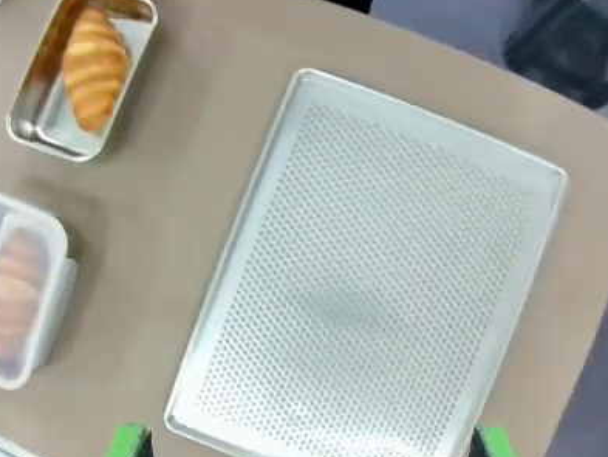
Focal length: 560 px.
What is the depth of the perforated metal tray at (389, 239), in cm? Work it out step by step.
Physical size: about 30.8 cm
Opposite edges: (226, 243), (503, 351)
Size in pixels = sqrt((503 - 226)^2 + (351 - 243)^2) = 297 px
Distance = focal length * physical size / size in pixels = 560 * 30.8 / 297 = 58.1 cm
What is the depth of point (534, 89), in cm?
55.5
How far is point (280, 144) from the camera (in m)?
0.566
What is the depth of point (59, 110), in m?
0.572
